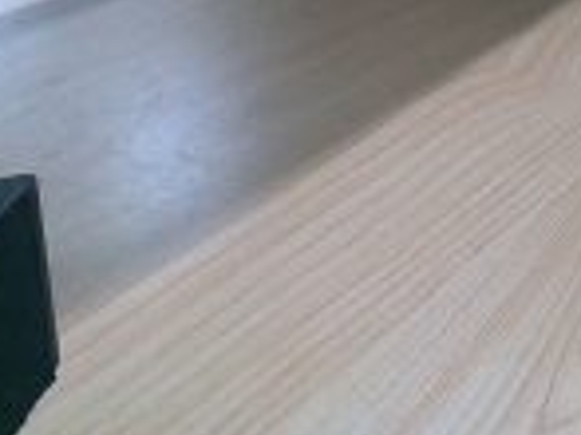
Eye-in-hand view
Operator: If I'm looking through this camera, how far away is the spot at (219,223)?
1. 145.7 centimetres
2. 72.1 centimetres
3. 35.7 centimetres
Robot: 3
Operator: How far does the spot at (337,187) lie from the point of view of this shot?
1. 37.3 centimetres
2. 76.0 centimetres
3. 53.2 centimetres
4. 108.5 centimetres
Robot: 1
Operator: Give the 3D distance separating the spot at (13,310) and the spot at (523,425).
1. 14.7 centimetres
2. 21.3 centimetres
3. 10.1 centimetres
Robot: 2
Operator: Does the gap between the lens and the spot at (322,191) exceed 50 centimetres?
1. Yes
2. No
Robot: 2
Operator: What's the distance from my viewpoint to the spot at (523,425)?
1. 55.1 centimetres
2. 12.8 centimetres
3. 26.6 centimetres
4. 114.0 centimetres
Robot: 3
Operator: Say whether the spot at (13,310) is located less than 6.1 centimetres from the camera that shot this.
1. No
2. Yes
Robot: 1
